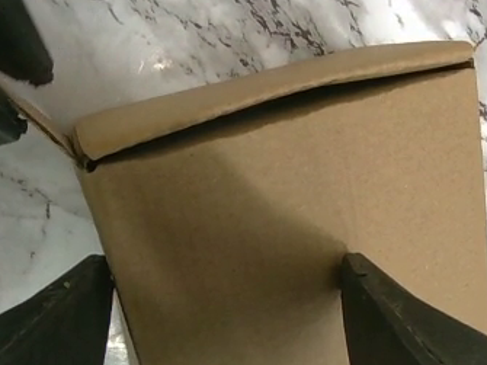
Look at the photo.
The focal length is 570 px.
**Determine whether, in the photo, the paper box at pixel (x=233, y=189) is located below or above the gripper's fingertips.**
Above.

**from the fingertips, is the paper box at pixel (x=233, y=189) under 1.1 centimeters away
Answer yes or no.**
No.

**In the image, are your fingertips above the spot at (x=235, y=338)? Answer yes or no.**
Yes.

